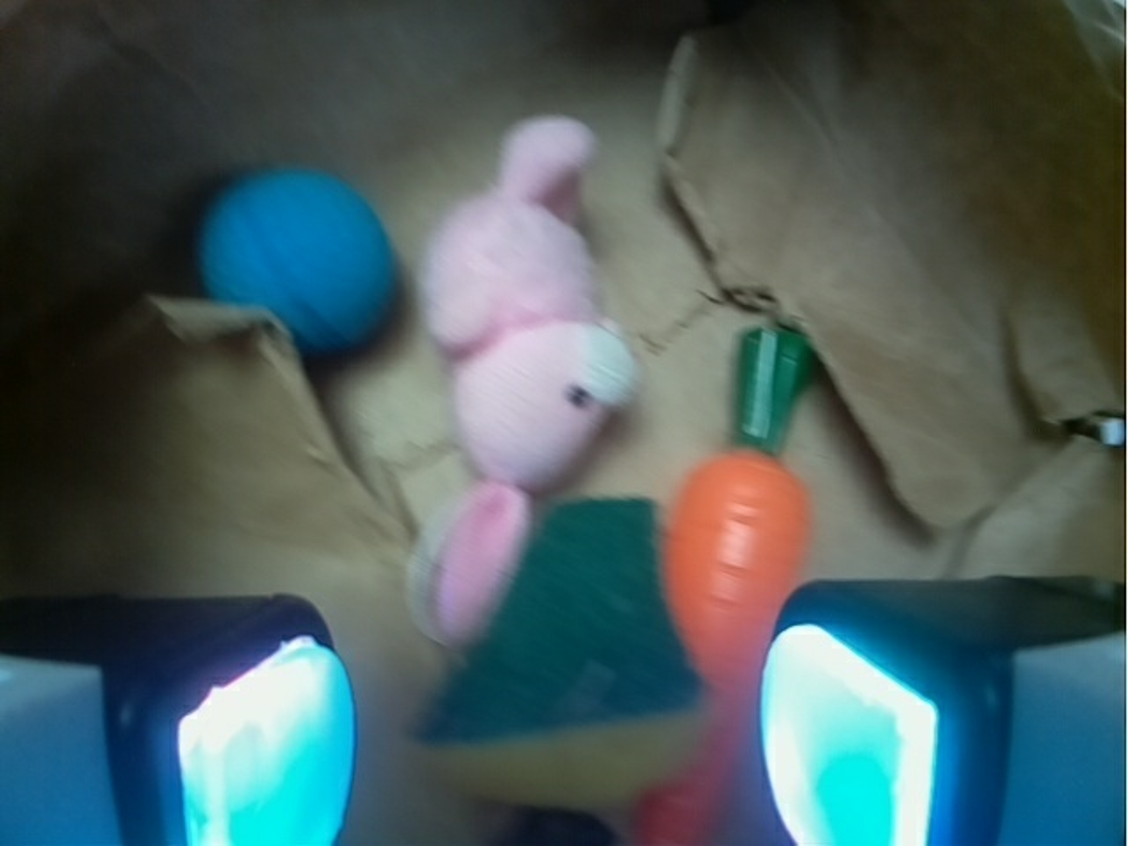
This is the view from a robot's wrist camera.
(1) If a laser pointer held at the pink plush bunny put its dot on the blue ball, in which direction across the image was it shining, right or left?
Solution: Left
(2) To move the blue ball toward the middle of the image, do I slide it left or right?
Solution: Right
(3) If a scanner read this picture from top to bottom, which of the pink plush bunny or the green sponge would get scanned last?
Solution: The green sponge
